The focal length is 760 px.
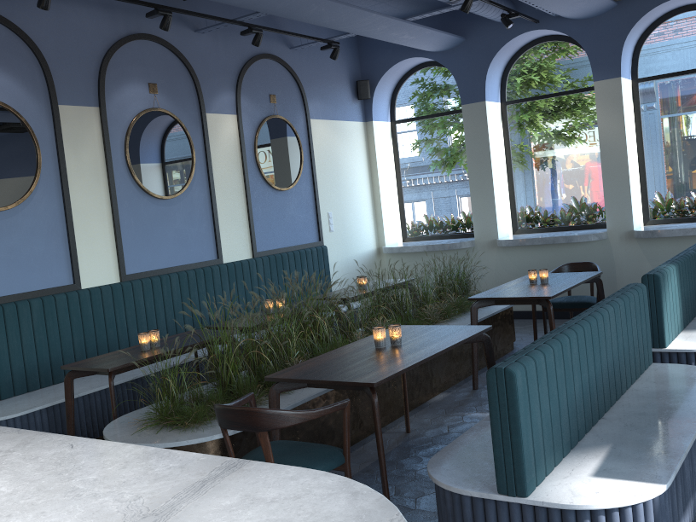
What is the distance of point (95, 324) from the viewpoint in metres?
6.28

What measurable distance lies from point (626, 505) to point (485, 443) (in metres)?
0.86

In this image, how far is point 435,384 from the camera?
20.0ft

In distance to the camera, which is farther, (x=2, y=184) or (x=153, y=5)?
(x=153, y=5)

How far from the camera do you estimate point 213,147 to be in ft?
25.1

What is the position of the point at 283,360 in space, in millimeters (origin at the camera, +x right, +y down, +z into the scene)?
(-422, 650, 4960)

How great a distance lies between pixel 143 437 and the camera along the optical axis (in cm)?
413

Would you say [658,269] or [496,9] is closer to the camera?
[658,269]

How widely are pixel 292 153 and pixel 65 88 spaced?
9.99 feet

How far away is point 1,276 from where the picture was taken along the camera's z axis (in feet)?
18.6

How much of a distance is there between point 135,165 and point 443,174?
4645mm

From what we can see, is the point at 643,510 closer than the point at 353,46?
Yes

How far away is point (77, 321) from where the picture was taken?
613 centimetres

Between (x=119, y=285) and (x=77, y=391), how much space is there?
1189 millimetres

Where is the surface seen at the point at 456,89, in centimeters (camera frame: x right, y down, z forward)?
(142, -224, 988)

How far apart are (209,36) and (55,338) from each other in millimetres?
3498

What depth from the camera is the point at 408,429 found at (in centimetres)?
526

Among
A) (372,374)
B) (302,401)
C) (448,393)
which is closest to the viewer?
(372,374)

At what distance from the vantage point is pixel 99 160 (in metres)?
6.48

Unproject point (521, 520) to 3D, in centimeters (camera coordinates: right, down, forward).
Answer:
(67, 100, 294)

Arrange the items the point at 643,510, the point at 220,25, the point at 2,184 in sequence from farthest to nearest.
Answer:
the point at 220,25 → the point at 2,184 → the point at 643,510

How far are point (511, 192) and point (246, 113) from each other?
141 inches

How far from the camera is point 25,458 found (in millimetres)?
1815
